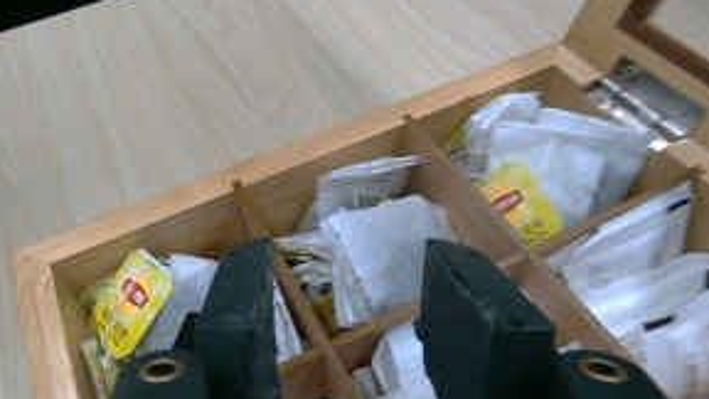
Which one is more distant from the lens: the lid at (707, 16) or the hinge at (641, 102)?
the lid

